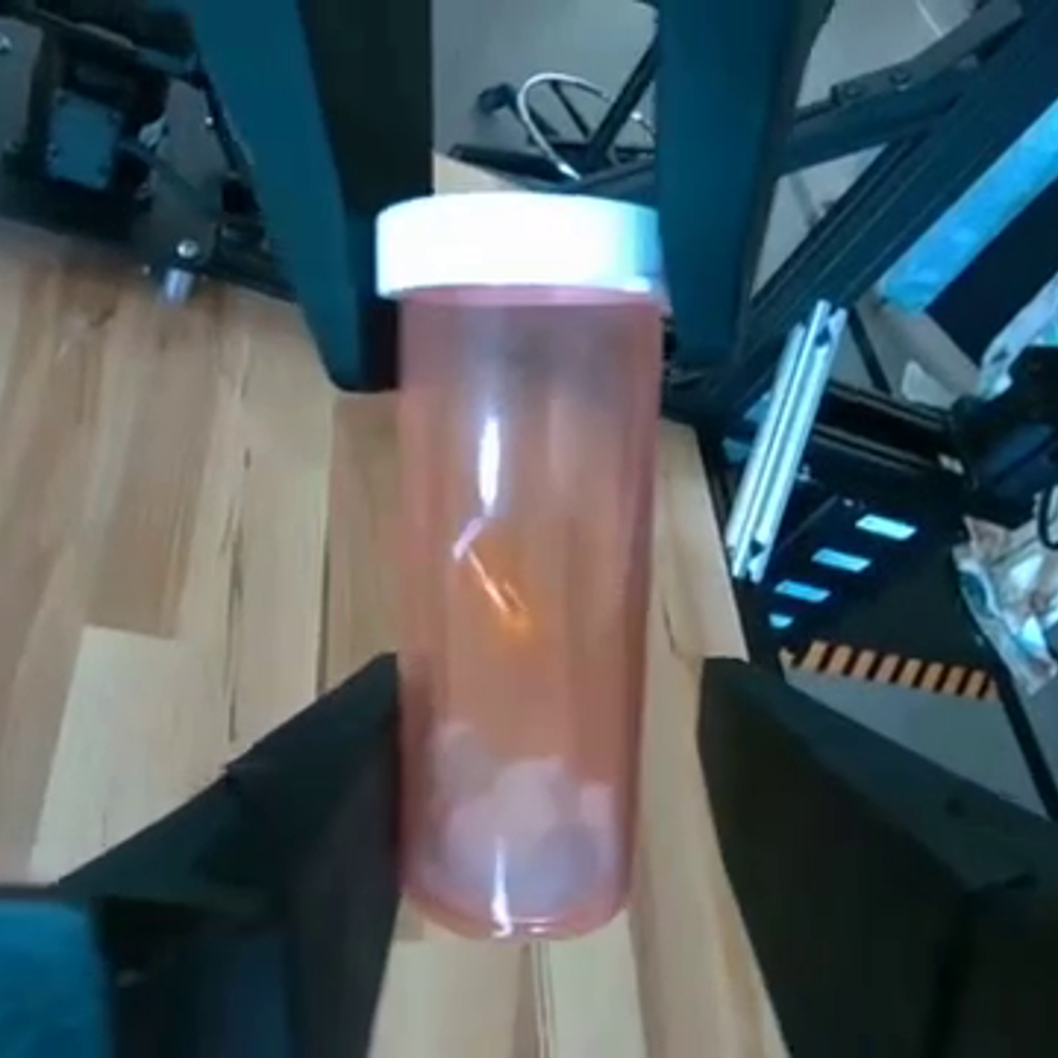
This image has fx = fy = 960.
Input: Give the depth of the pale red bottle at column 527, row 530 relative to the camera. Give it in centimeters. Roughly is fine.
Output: 9
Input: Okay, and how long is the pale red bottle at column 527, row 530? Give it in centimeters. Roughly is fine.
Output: 7
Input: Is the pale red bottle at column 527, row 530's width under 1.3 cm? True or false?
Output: False.
